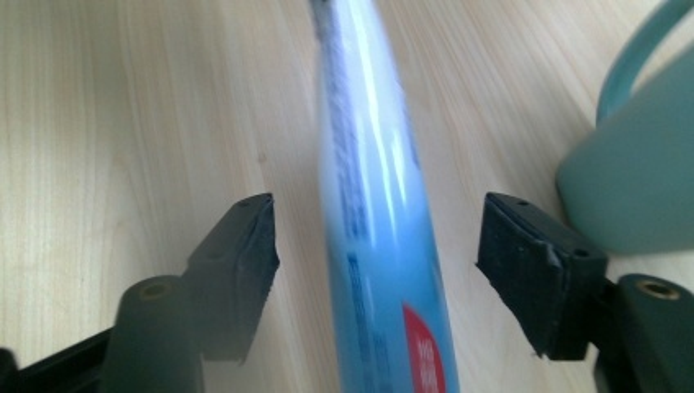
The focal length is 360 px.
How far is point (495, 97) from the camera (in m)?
0.23
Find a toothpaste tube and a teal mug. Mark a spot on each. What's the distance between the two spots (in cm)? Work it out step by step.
Toothpaste tube: at (396, 357), depth ≈ 9.7 cm
Teal mug: at (626, 176), depth ≈ 15.5 cm
Difference across the image ≈ 12.1 cm
Depth difference = 15.5 - 9.7 = 5.8 cm
Straight-line distance = √(difference across the image² + depth difference²) = √(12.1² + 5.8²) = 13.4 cm
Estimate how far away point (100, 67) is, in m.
0.22
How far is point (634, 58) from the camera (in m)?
0.19
